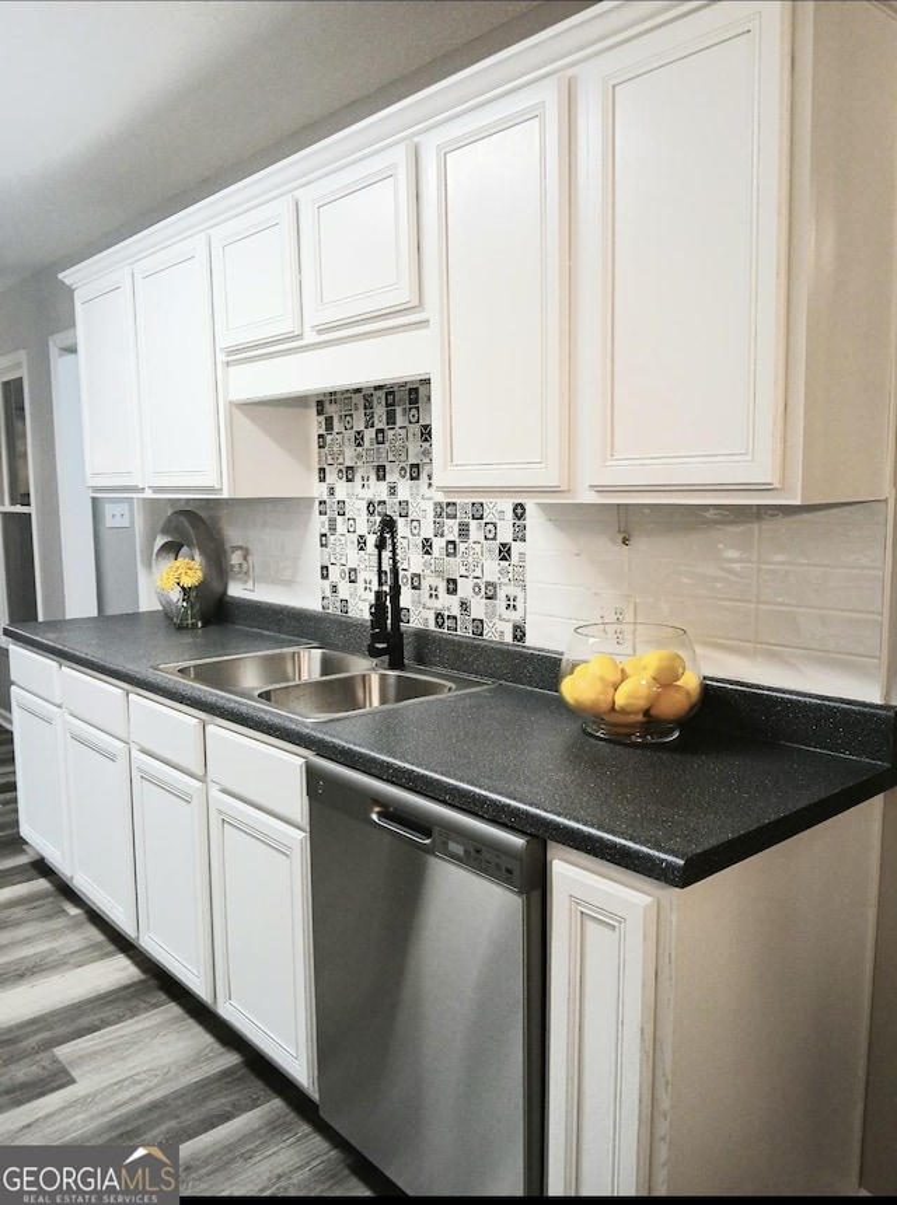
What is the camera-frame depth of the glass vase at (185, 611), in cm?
320.5
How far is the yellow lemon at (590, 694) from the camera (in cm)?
173.1
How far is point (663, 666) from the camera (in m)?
1.695
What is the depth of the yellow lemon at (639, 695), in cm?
168.5
